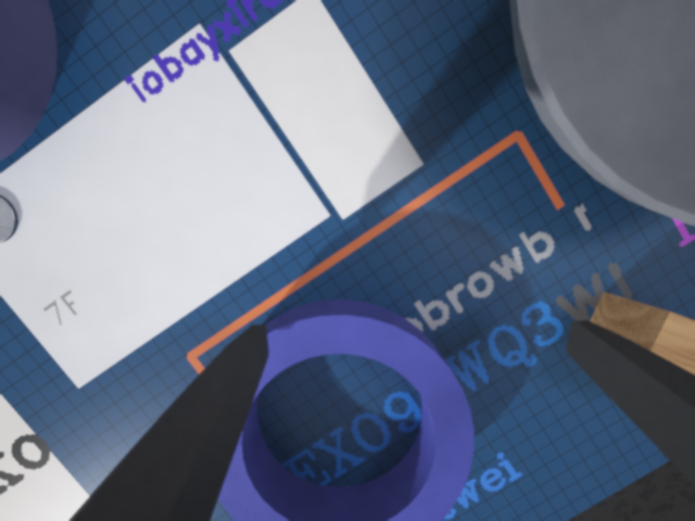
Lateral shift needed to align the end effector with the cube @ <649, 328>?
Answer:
9 cm to the right
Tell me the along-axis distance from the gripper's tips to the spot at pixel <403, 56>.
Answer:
5 cm
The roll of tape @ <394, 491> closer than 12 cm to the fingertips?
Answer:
yes
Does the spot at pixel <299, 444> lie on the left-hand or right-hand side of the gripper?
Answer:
left
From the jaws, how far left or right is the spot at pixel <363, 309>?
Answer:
2 cm to the left
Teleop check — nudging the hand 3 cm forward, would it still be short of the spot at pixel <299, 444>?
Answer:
no
